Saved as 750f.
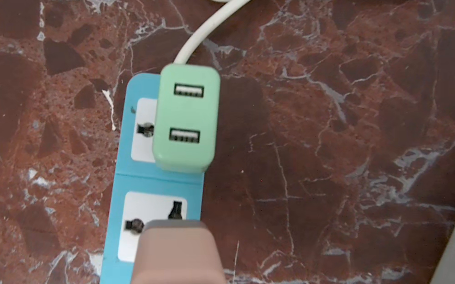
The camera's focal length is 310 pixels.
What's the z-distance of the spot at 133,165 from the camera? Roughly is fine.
0.16 meters.
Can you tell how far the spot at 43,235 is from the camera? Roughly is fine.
0.18 meters.
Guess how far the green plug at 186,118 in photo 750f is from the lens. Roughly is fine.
0.13 meters.
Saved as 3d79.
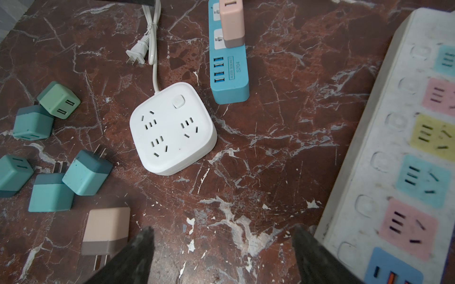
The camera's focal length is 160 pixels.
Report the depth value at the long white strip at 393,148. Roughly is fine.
0.15 meters.
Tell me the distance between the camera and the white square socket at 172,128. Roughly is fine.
0.20 meters.
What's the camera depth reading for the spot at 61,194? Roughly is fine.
0.21 meters.
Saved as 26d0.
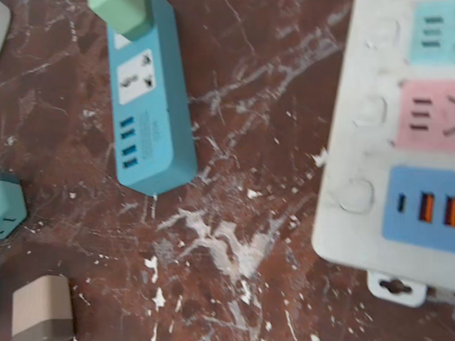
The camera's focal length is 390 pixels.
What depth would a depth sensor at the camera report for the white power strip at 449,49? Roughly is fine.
0.20 meters.
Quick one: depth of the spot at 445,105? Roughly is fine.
0.19 meters.
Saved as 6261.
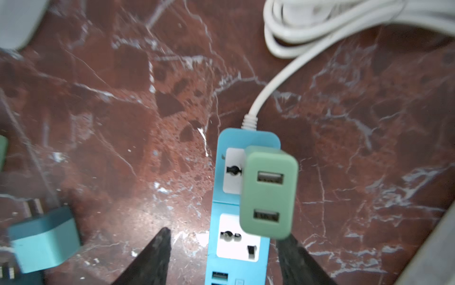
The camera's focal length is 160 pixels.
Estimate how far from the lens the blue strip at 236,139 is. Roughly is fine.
0.13 meters.
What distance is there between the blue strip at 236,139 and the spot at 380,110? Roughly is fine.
0.14 meters.
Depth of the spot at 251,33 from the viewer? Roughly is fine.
0.15 meters.
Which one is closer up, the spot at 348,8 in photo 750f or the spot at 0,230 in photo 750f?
The spot at 0,230 in photo 750f.
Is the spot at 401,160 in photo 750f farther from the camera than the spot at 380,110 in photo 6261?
Yes.
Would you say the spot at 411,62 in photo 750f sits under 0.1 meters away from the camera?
No.
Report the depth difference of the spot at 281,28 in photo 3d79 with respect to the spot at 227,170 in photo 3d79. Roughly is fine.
0.05 meters.
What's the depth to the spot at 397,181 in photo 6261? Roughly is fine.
0.15 meters.
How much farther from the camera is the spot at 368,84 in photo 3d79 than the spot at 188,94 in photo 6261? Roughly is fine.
0.04 meters.
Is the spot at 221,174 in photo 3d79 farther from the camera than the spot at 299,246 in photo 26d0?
No.
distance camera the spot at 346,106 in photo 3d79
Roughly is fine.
0.20 meters.
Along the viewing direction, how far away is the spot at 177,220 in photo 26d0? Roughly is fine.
0.28 meters.
